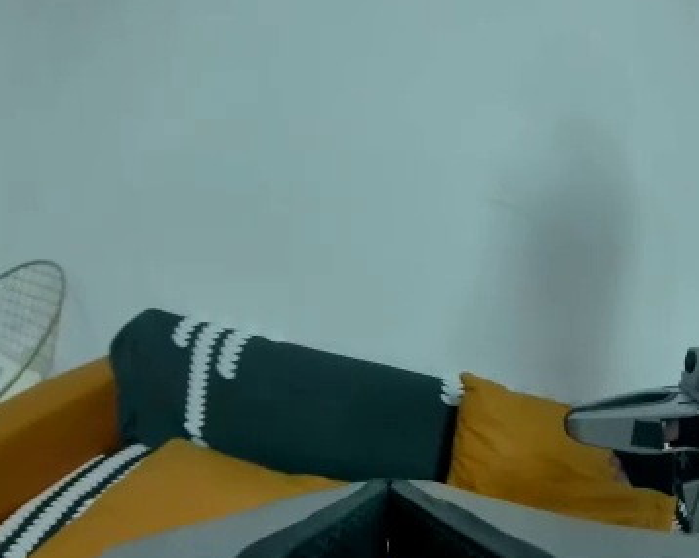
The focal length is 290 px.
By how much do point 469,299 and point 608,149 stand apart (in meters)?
0.435

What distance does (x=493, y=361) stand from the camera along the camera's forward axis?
0.537 m

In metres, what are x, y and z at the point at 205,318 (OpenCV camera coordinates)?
(-0.339, 0.086, 0.666)

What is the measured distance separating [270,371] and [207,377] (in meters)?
0.147

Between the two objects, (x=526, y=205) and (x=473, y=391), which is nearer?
(x=473, y=391)

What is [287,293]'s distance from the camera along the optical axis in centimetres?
61.9

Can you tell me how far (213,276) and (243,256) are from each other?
8.9 centimetres

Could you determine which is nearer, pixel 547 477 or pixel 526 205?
pixel 547 477

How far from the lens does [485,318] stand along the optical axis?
0.538 meters

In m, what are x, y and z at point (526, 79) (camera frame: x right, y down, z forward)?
(0.334, -0.417, 0.488)

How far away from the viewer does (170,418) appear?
580 millimetres

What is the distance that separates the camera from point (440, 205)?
0.545m

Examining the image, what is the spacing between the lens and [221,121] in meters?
0.623

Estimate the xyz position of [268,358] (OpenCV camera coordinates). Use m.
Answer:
(-0.169, 0.159, 0.585)

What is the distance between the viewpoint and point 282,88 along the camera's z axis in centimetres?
59.0

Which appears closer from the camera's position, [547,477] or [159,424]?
[547,477]

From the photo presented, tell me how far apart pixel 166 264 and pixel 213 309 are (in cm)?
17.1

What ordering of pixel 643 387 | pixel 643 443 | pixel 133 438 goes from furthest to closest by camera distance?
pixel 133 438 → pixel 643 387 → pixel 643 443

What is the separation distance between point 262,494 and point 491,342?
0.498 metres

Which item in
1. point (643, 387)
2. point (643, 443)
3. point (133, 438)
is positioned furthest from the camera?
point (133, 438)

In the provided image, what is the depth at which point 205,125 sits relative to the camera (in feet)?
2.071

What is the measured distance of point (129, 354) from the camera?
0.622 metres

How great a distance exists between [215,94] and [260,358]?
1.964 ft
